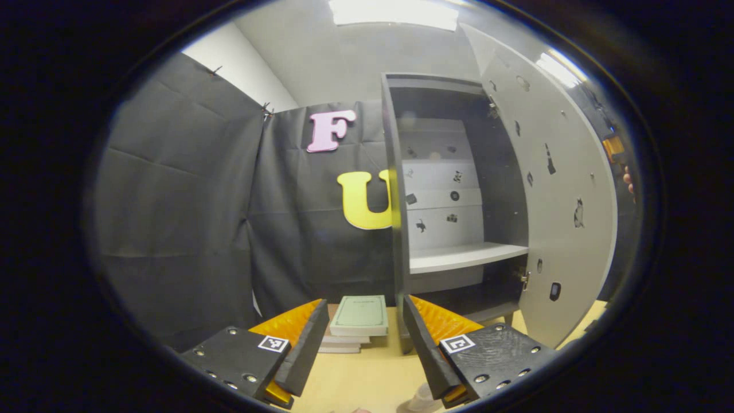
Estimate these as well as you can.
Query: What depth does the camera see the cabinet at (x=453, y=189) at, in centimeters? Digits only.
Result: 69.5
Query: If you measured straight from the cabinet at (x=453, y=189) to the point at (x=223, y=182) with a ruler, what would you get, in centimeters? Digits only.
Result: 111.1
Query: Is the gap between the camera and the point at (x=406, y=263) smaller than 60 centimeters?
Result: Yes
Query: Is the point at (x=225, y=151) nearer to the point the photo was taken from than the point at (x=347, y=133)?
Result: Yes
